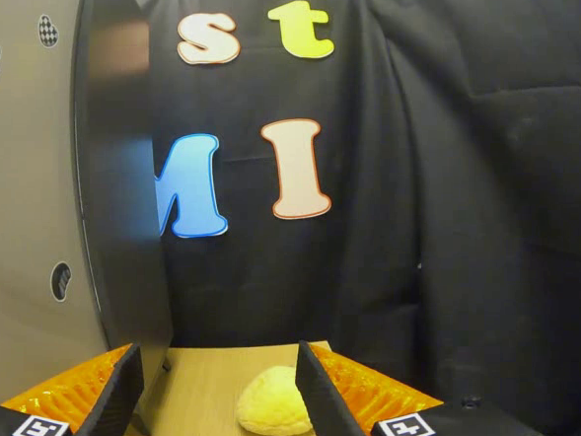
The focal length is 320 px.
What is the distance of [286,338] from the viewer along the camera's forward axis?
89.8 centimetres

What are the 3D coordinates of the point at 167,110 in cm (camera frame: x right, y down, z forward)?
(-31.8, -33.2, 75.3)

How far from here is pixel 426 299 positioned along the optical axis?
81.0 cm

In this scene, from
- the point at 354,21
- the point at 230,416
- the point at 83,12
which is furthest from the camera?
the point at 354,21

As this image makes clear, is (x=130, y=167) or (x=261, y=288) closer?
(x=130, y=167)

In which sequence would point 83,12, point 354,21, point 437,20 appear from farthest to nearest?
point 354,21, point 437,20, point 83,12

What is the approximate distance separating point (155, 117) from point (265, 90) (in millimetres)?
320

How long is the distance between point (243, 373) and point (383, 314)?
491 millimetres

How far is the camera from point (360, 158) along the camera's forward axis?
2.816 ft

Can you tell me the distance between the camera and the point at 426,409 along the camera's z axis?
7.4 centimetres

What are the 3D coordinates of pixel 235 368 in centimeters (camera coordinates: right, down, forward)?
(-10.3, 37.2, 60.6)

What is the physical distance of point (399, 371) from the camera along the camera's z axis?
34.10 inches

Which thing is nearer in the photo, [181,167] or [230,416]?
[230,416]

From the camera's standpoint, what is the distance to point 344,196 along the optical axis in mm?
875

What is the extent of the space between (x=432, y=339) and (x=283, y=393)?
0.590 m

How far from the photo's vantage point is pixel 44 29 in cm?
18.4

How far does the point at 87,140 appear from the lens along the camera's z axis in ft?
0.919

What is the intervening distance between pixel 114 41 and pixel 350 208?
0.731 m

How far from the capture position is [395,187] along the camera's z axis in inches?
33.51

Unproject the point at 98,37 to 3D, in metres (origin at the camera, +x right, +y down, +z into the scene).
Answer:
(-0.232, -0.274, 0.289)

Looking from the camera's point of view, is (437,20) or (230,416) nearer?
(230,416)

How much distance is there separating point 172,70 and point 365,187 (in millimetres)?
658

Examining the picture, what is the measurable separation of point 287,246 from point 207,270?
232mm
